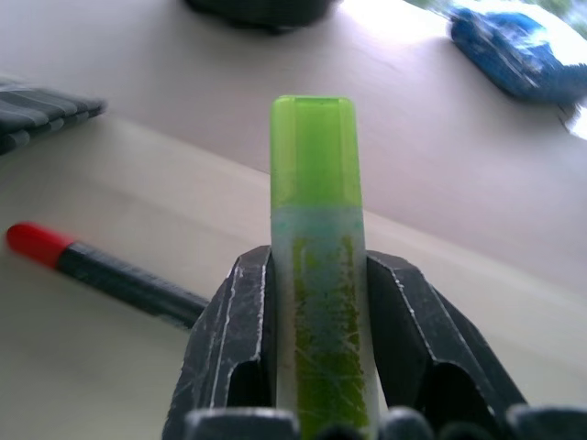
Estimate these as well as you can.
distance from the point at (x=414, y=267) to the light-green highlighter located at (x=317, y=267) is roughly 2.1 cm
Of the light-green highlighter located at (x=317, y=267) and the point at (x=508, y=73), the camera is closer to the light-green highlighter located at (x=317, y=267).
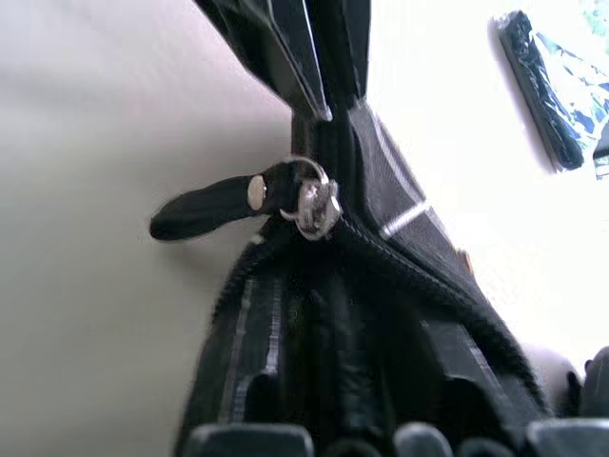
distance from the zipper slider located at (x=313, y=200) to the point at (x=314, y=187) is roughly 0.3 cm
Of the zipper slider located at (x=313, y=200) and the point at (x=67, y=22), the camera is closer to the zipper slider located at (x=313, y=200).
